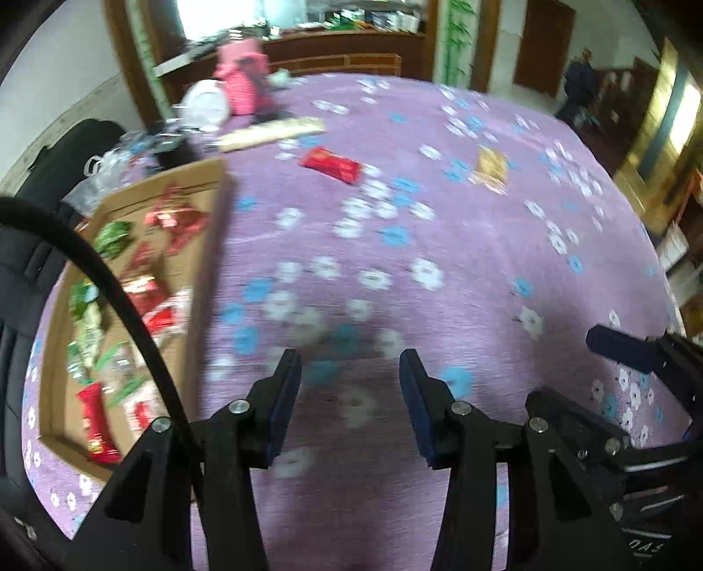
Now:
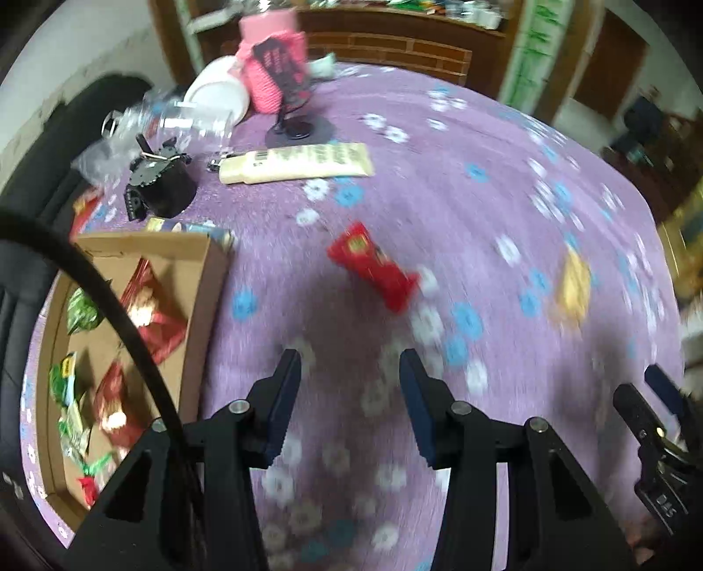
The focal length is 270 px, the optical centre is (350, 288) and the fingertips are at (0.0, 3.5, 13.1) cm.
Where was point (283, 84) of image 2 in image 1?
[257, 89]
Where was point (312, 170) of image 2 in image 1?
[284, 132]
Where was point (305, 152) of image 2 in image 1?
[277, 123]
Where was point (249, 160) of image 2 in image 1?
[239, 133]
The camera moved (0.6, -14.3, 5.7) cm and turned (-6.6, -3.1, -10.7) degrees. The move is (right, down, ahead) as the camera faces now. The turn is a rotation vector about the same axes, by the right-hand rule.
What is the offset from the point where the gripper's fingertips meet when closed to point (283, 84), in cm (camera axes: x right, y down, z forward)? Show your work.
Same point in image 1: (257, 89)
Lens distortion: too large to triangulate
Depth by eye ≈ 20.1 cm
Right of the camera ≈ -6.4 cm
Down from the camera ≈ -19.7 cm
Offset = (right, down, depth) - fingertips = (-6.4, -19.7, 20.1) - (0.0, 3.5, 13.1) = (-6.4, -23.2, 7.0) cm
Is that point where the fingertips would close? no
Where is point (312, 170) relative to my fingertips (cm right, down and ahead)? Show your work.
Same point in image 1: (284, 132)
Lens distortion: too large to triangulate
Depth by eye ≈ 22.4 cm
Right of the camera ≈ -3.4 cm
Down from the camera ≈ -10.6 cm
Offset = (right, down, depth) - fingertips = (-3.4, -10.6, 22.4) - (0.0, 3.5, 13.1) = (-3.4, -14.1, 9.3) cm
Is that point where the fingertips would close? no
